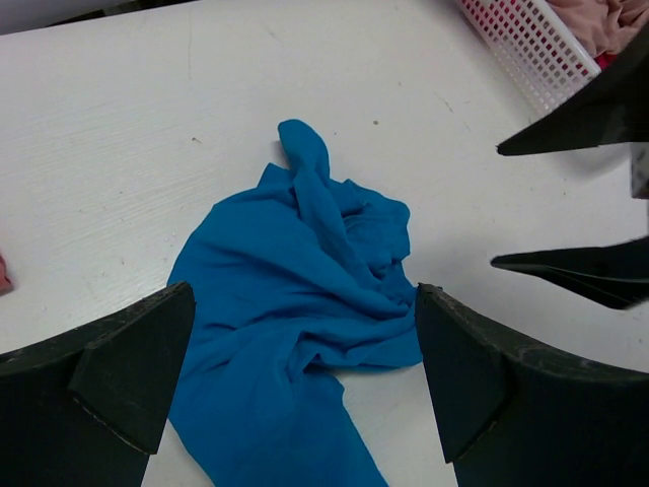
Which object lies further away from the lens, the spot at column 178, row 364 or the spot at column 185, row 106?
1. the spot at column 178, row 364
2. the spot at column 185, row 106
2
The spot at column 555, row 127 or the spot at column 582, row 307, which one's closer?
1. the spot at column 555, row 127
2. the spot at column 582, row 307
1
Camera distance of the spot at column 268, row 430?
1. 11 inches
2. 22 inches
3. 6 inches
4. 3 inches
1
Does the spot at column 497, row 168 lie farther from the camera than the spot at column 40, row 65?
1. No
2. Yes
2
